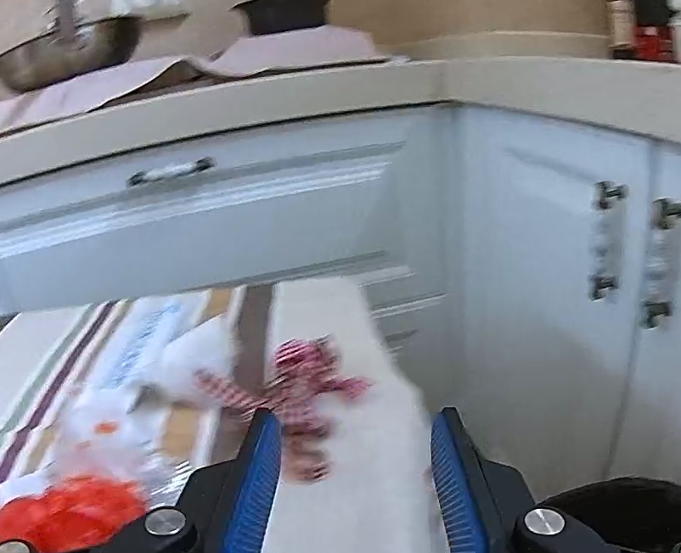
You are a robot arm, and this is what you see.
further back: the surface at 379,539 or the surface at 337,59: the surface at 337,59
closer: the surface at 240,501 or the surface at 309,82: the surface at 240,501
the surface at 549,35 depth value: 79.5 centimeters
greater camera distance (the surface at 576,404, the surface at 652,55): the surface at 652,55
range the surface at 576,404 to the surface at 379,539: 47.6 centimeters
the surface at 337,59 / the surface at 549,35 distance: 37.6 centimeters
